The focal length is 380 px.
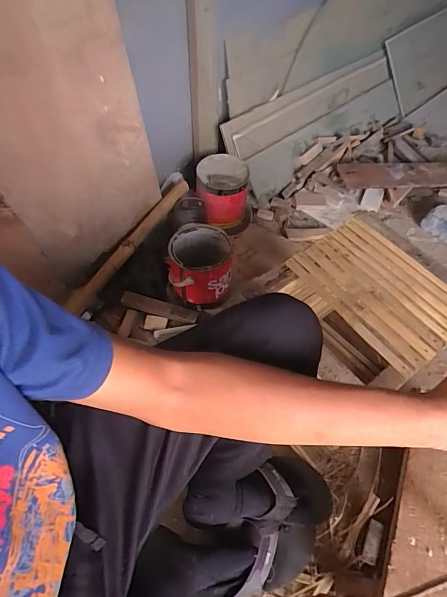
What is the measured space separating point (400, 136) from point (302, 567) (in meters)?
1.449

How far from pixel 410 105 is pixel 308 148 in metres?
0.617

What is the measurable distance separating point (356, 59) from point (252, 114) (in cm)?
57.0

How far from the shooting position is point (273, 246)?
109.6 cm

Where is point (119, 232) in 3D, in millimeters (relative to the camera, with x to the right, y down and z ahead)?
(-282, -177, 1033)

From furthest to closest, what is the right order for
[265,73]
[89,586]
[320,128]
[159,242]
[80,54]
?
[320,128], [265,73], [159,242], [80,54], [89,586]

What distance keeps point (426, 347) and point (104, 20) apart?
867 millimetres

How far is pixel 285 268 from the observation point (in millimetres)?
642

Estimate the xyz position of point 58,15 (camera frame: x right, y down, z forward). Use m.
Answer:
(-0.305, -0.521, 0.705)

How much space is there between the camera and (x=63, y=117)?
2.643 feet

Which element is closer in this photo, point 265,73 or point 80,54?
point 80,54

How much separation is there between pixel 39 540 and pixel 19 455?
0.080m

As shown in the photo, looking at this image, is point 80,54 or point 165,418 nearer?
point 165,418

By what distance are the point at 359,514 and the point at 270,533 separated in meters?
0.168

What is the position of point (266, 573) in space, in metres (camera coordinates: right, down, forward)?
(0.074, 0.466, 0.649)

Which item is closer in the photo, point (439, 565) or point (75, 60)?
point (439, 565)

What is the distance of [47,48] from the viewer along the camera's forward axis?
72.4 cm

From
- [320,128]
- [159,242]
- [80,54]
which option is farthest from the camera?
[320,128]

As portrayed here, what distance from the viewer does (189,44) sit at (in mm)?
982

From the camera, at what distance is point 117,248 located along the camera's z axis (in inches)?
40.01

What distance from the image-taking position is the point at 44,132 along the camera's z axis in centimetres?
80.4

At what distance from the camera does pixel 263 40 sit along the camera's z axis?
1.056 meters

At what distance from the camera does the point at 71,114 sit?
0.810 meters
